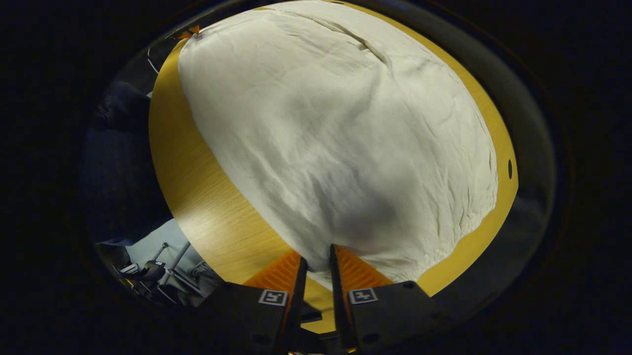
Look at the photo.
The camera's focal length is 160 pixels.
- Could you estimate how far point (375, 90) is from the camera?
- Approx. 11.9 cm.
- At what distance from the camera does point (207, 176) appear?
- Approx. 11.9 cm.
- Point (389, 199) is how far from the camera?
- Approx. 12.3 cm.
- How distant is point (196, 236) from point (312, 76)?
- Approx. 21.6 cm.
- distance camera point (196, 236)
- Approx. 12.4 cm.
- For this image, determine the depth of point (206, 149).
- Approx. 11.6 cm.
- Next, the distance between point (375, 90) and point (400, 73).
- Approx. 5.8 cm.
